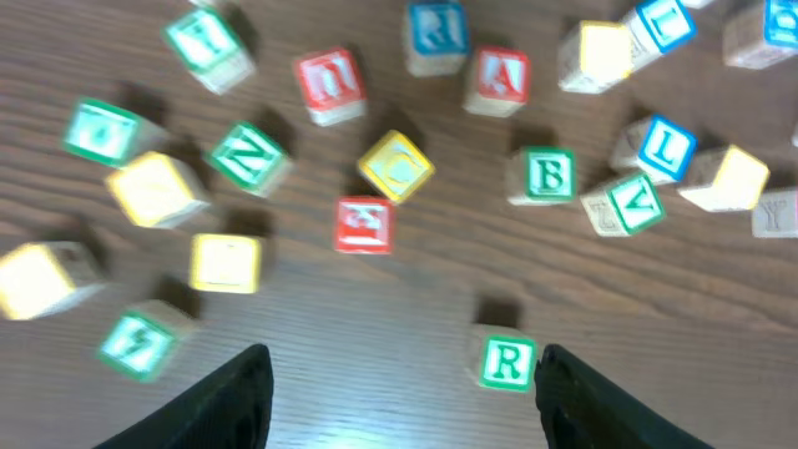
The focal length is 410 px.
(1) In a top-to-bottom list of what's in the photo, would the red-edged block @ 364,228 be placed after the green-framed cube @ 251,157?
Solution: yes
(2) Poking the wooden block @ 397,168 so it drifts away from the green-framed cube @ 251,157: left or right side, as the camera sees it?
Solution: left
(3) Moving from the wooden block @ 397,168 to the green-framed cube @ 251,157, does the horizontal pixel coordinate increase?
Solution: no
